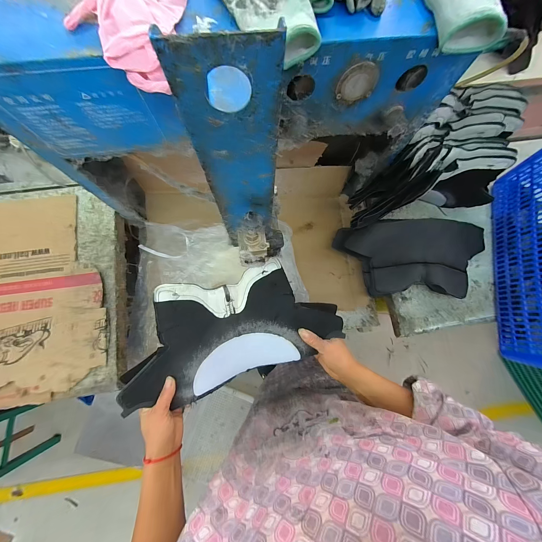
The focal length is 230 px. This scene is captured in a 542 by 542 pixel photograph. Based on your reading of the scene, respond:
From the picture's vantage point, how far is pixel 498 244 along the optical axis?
60.6 centimetres

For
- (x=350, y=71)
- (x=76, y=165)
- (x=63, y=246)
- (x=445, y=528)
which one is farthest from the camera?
(x=63, y=246)

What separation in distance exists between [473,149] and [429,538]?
625mm

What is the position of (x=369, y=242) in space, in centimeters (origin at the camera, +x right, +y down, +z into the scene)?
(25.4, -7.3, 59.1)

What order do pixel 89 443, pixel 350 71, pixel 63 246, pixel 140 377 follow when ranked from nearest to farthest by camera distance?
pixel 350 71, pixel 140 377, pixel 63 246, pixel 89 443

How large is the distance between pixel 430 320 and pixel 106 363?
2.587 ft

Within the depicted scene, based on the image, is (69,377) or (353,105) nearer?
(353,105)

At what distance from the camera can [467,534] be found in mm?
145

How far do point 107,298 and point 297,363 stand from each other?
55.6 centimetres

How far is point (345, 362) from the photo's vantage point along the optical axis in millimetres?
386

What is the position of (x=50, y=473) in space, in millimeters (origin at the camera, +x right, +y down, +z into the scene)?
(-1054, 967, 1099)

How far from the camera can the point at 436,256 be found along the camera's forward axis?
0.59 m

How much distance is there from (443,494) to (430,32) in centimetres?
47.7

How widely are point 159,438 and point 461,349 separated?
4.775 ft

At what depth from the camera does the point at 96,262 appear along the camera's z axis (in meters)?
0.56

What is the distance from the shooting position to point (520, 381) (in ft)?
3.98

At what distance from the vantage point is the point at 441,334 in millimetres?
1204

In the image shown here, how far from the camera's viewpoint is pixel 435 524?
0.503ft

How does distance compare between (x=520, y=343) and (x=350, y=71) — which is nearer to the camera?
(x=350, y=71)

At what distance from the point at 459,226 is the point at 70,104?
2.611 feet

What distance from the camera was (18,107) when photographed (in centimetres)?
30.3

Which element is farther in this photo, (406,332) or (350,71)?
(406,332)

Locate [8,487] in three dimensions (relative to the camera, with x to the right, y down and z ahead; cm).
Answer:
(-117.3, 96.9, 103.0)
